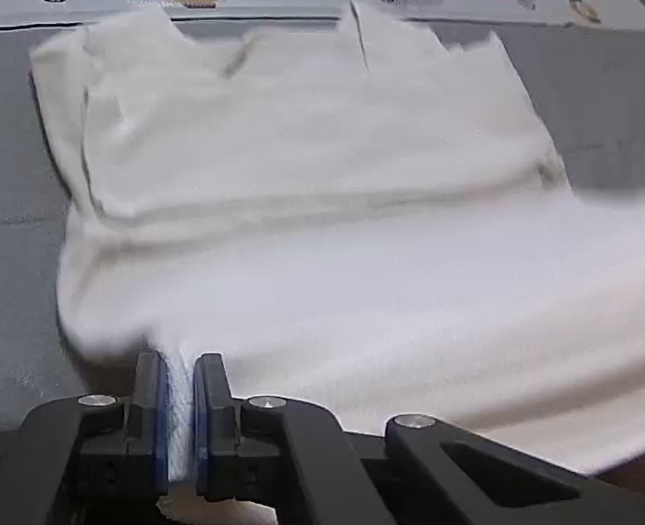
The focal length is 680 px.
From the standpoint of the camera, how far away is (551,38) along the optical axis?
32.44 inches

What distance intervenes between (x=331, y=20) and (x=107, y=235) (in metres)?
0.377

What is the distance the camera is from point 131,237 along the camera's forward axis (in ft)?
1.331

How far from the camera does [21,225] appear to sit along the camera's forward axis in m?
0.420

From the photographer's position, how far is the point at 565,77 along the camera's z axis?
0.776 metres

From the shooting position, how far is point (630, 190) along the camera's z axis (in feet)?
2.288

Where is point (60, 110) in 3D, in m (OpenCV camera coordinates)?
(-0.191, -0.112, 0.467)

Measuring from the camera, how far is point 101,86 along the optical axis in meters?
0.472

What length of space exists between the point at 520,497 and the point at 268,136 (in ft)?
1.360

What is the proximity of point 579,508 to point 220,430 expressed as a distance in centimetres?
5.9

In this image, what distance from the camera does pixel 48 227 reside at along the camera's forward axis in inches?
16.76

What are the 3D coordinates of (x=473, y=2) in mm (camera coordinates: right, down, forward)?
(199, -316, 797)

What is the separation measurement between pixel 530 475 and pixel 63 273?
0.373 metres

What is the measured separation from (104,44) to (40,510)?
49.7 cm

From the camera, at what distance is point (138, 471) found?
9.8 centimetres

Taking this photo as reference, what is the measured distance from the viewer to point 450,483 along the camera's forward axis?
0.273 feet

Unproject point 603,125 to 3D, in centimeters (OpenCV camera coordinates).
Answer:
(33.8, -15.1, 74.9)

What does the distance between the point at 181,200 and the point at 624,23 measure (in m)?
0.840
